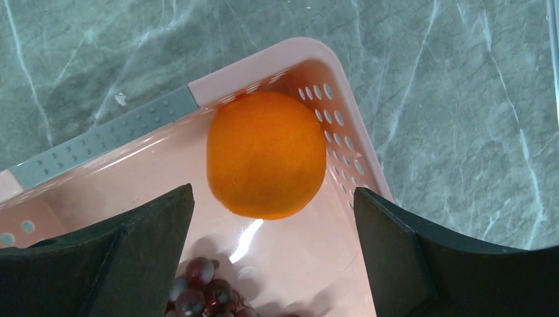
> Which one is more distant from the lens: the point at (126, 176) or the point at (522, 111)?
The point at (522, 111)
> What depth would a depth sensor at the camera report for the point at (110, 300)? Roughly is fine. Write numbers in words.
Seventy-nine millimetres
> For the log: distance between the point at (79, 298) and the point at (6, 152)? Roughly is fine. Write numbers in words.
One hundred eighty-three millimetres
> Where along the depth axis is the point at (296, 12), counting from the camera? Roughly is fine. Write numbers in words.
Two hundred one millimetres
> What is the depth value of the point at (6, 152)? Roughly is fine. Write numbers in words.
One hundred eighty-six millimetres
> What's the depth of the point at (403, 152) in this frame? Roughly is fine. Write numbers in words.
Two hundred thirty-eight millimetres
